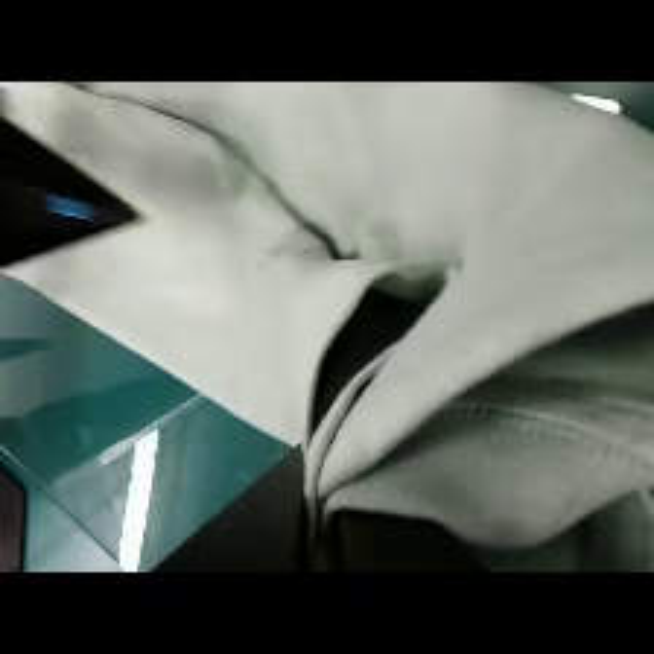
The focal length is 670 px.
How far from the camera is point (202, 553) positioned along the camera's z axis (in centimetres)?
10.8

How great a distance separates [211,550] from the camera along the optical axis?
0.11m

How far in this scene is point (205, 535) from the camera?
0.11 m
